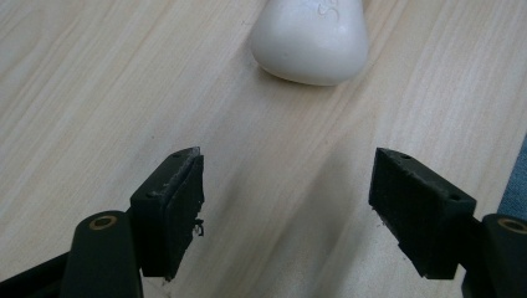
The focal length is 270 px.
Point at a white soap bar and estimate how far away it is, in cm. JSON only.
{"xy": [308, 34], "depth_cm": 11.0}
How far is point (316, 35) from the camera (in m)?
0.11
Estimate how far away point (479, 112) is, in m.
0.13
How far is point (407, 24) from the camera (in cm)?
14.2
